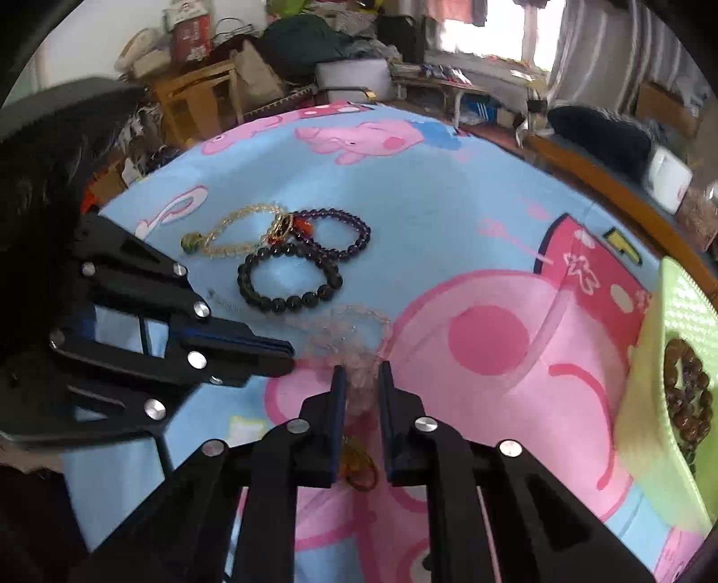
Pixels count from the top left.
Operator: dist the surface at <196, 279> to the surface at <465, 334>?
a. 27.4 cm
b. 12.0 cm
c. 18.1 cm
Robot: c
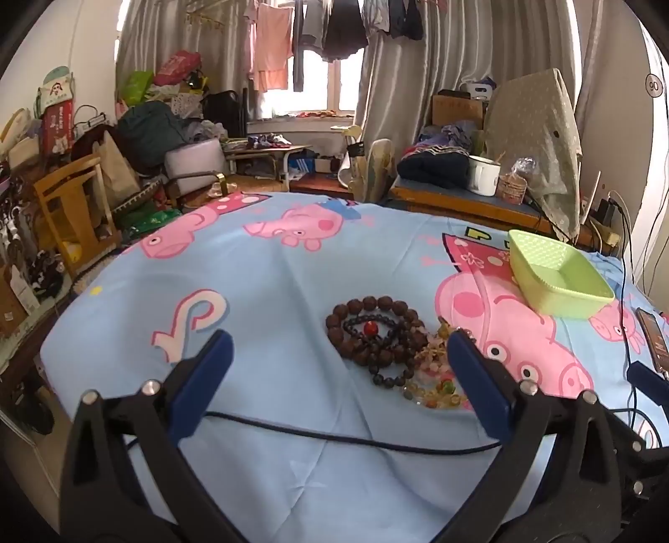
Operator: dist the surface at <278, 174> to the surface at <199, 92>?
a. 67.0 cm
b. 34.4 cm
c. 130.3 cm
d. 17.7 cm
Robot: c
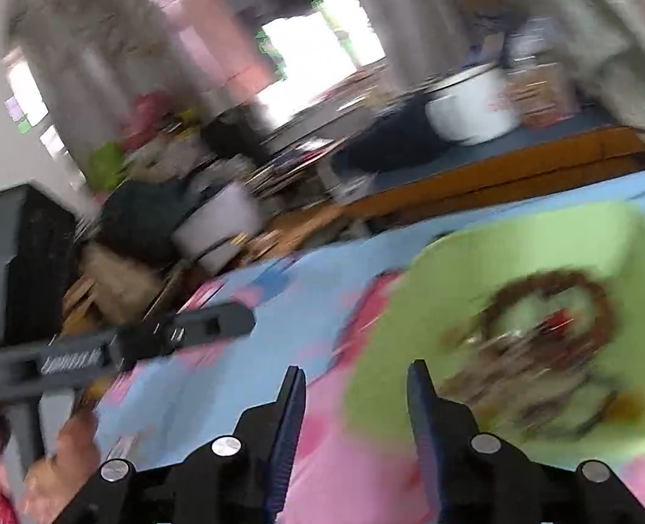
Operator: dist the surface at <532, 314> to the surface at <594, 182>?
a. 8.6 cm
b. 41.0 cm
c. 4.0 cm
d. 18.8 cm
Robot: d
